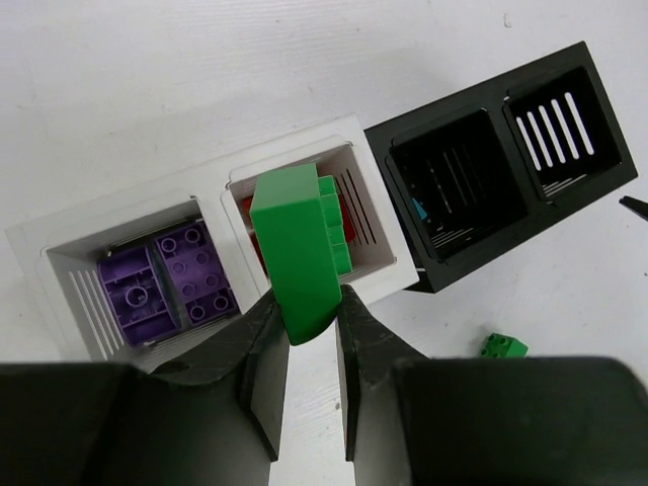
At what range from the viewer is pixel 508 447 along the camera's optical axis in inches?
1.16

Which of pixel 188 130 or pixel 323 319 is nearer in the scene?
pixel 323 319

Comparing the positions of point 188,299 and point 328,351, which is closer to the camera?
point 188,299

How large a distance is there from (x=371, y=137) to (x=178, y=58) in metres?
0.202

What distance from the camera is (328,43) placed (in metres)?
0.365

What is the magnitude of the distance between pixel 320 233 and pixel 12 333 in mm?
302

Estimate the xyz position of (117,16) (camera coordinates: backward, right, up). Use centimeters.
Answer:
(-31.8, -17.0, 18.9)

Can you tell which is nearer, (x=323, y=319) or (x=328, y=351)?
(x=323, y=319)

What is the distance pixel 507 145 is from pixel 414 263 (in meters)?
0.100

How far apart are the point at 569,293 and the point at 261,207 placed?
43.1 cm

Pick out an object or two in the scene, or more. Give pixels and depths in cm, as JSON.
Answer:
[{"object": "white bin", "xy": [288, 152], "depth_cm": 21.7}, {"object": "green lego", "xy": [300, 244], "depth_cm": 11.0}]

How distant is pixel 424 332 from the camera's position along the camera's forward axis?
14.94 inches

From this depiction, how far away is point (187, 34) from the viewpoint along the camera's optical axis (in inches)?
13.08

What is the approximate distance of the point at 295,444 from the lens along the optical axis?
0.343 meters

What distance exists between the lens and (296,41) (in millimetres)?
357

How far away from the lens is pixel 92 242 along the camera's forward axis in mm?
209

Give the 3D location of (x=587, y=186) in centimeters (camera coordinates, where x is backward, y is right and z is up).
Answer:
(-27.3, 18.1, 4.3)

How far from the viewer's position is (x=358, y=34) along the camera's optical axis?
14.71 inches
